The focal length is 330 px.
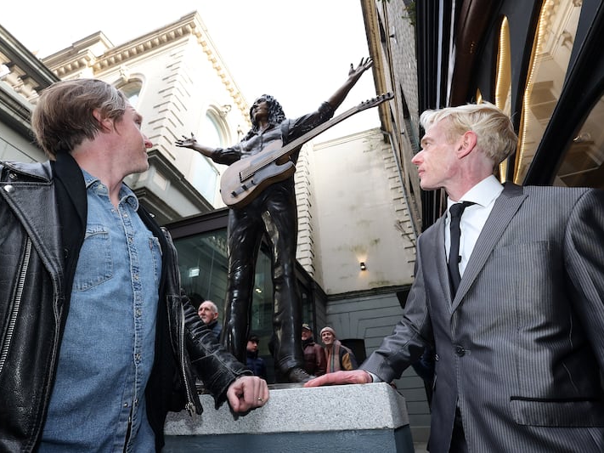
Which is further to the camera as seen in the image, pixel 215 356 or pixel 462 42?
pixel 462 42

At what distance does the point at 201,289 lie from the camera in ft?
27.8

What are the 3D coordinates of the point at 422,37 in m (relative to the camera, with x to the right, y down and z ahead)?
(1.82, -2.85, 5.06)

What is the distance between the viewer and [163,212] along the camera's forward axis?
32.3 feet

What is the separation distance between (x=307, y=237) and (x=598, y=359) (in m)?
12.2

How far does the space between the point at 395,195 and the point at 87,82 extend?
14.4 meters

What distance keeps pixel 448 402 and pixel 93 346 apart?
125 centimetres

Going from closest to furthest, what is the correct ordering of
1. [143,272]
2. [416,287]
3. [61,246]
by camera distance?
[61,246] < [143,272] < [416,287]

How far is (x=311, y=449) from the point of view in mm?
1442

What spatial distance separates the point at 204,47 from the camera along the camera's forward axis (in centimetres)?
1431

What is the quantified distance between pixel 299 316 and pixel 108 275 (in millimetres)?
1549

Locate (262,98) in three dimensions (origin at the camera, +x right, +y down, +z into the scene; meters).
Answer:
(-0.39, -1.26, 3.29)

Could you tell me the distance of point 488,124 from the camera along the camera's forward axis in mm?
1683

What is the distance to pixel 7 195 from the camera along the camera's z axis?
0.96 m

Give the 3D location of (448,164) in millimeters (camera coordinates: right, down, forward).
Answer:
(750, -318, 1718)

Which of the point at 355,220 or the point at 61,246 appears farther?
the point at 355,220

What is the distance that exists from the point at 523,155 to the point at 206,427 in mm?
3583

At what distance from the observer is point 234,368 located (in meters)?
1.39

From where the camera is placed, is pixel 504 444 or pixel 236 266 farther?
pixel 236 266

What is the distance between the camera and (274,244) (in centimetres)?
262

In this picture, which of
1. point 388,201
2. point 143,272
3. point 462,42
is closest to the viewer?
point 143,272

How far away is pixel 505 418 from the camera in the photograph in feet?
3.49

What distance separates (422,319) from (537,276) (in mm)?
596
